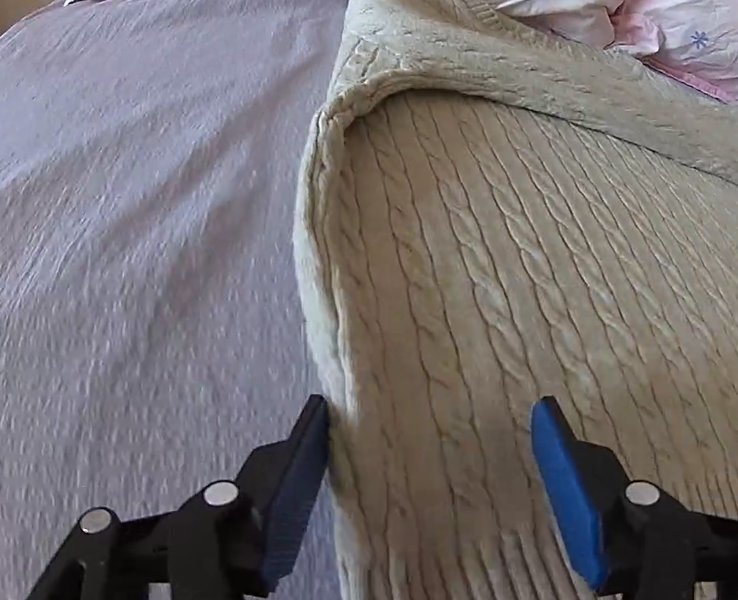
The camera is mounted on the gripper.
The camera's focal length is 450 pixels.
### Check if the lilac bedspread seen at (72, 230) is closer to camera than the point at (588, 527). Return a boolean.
False

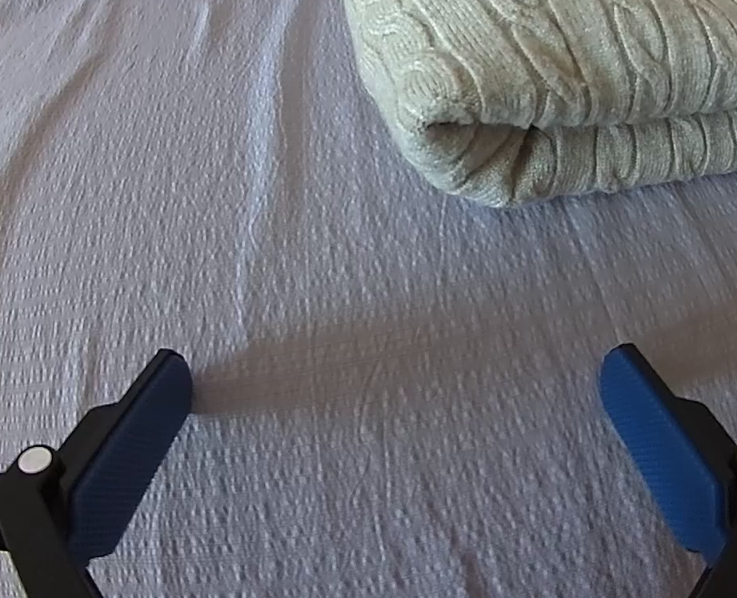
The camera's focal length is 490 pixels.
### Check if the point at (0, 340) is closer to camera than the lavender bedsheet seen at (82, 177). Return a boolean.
True

